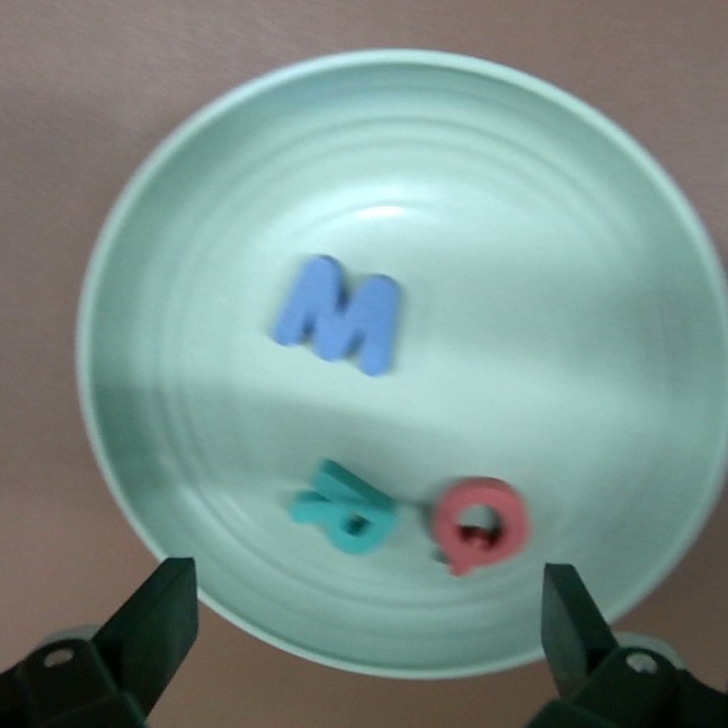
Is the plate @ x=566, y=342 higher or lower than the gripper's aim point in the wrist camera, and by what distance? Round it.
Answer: up by 3 inches
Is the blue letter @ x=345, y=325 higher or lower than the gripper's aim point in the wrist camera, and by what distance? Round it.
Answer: up by 3 inches
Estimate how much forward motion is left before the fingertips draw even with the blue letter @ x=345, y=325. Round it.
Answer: 1 inch
